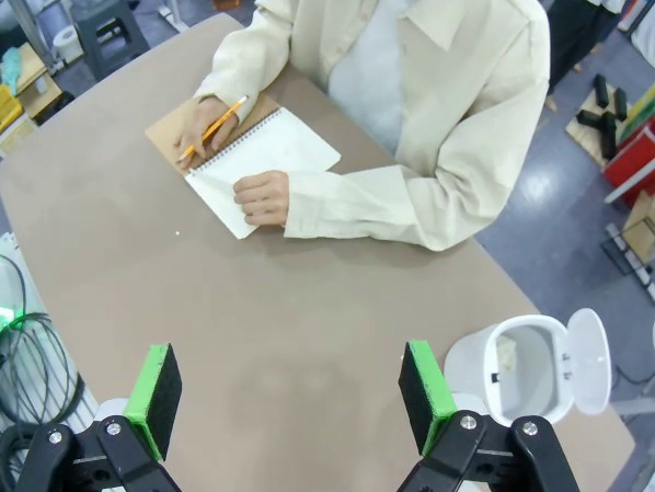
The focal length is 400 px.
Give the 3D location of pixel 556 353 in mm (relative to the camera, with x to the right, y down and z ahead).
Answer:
(278, 128, 414)

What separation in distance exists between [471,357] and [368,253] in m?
0.215

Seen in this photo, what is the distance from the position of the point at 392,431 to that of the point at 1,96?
228.6cm

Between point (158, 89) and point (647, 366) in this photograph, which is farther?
point (647, 366)

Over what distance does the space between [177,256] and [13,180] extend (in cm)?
40.7

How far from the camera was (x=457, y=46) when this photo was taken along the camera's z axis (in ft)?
1.476

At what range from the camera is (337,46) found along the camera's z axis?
1.989 feet

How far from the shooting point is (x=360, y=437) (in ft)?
1.588

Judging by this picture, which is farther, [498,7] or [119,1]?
[119,1]

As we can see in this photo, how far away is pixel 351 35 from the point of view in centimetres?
57.3

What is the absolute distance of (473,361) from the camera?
16.77 inches

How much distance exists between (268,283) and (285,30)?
451 mm

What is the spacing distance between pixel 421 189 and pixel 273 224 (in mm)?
209

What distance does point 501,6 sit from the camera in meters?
0.393

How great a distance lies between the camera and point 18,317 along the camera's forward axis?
0.607 m

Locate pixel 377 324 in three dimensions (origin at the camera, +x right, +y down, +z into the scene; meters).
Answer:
(0.069, 0.109, 0.540)

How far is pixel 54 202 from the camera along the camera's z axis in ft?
1.883

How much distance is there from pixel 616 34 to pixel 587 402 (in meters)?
3.520

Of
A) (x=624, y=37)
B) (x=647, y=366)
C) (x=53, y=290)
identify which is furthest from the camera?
(x=624, y=37)

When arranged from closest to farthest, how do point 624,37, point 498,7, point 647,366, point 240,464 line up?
1. point 498,7
2. point 240,464
3. point 647,366
4. point 624,37

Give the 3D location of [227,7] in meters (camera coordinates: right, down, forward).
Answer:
(-0.575, -1.384, 1.965)

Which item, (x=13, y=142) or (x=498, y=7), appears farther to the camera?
(x=13, y=142)

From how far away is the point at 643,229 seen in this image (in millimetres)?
1375
